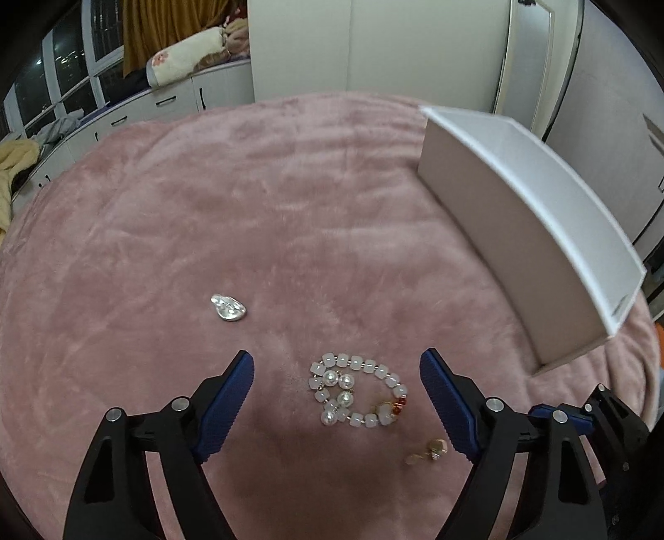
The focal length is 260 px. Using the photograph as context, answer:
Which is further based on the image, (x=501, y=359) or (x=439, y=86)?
(x=439, y=86)

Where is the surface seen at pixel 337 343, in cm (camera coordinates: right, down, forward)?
(0.2, 4.3, 18.9)

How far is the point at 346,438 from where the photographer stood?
15.4 cm

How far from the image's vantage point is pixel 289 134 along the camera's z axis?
0.34 m

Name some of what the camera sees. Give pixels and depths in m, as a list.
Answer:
- white tray (523, 232): 0.166 m
- pink blanket (290, 199): 0.267 m
- silver pendant (228, 308): 0.189 m

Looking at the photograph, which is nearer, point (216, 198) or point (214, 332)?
point (214, 332)

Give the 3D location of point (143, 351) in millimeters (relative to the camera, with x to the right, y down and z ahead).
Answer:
(-160, 54, 164)

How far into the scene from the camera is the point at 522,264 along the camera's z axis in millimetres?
179

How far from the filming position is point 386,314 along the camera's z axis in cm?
20.2

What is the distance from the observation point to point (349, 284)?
0.21 m

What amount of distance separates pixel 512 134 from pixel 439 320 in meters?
0.31

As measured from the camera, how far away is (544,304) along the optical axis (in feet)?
0.53

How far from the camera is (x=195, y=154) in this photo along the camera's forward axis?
317mm

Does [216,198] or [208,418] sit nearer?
[208,418]

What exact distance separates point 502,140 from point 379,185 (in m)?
0.23

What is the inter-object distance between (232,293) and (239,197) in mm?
125

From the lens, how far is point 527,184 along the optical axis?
0.27 metres

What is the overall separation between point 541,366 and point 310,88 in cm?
113.9
